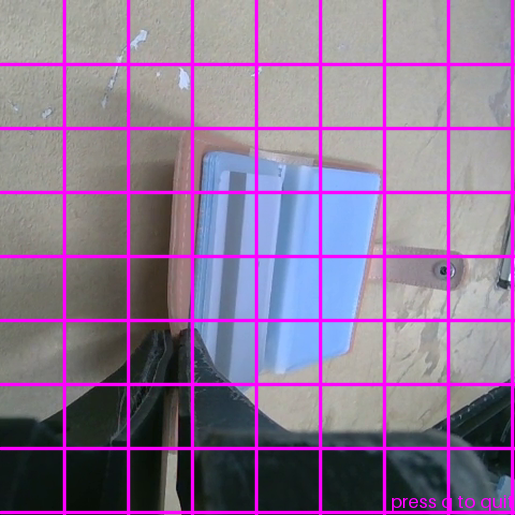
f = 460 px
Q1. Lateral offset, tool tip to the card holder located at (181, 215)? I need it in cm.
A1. right: 0.2

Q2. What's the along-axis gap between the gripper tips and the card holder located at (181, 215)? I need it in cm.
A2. 2.9

